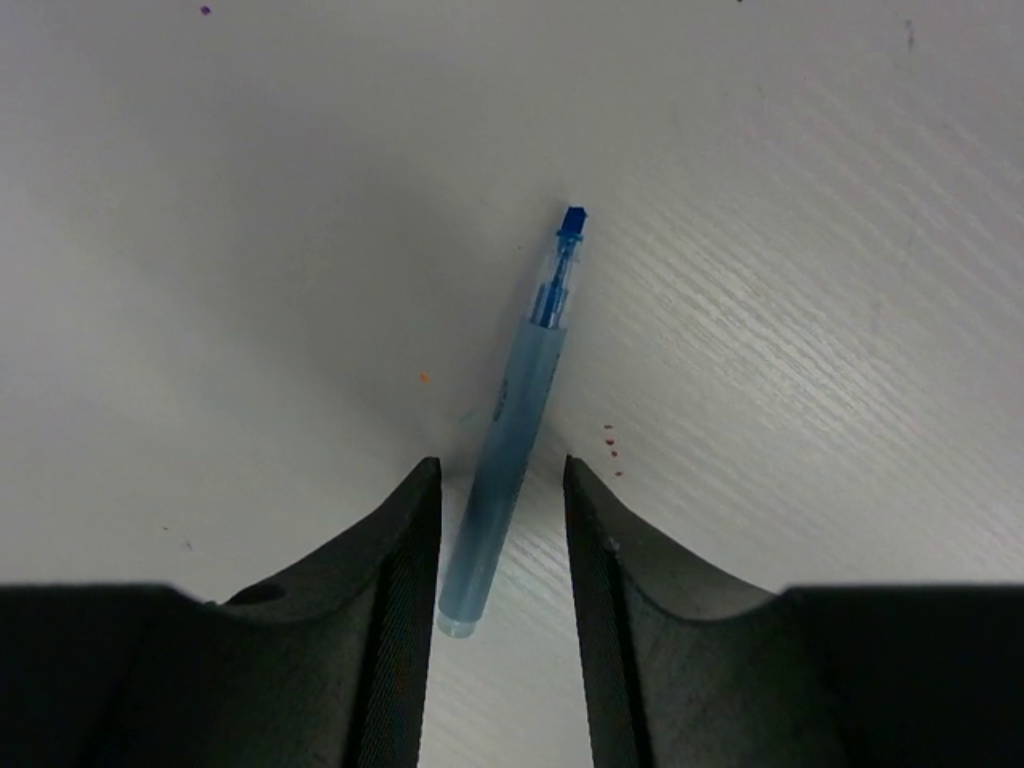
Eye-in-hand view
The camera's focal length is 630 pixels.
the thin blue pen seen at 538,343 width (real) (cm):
1
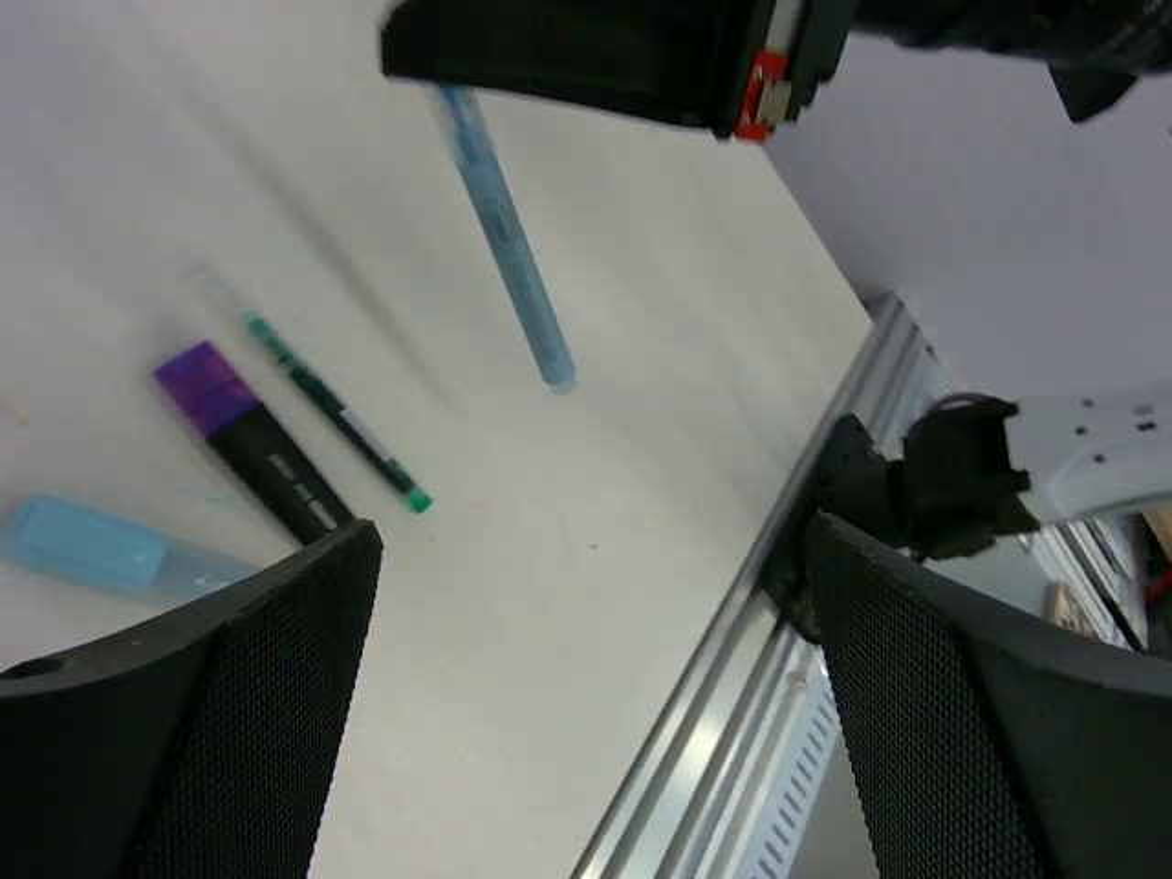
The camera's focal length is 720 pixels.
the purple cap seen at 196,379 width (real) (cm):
3
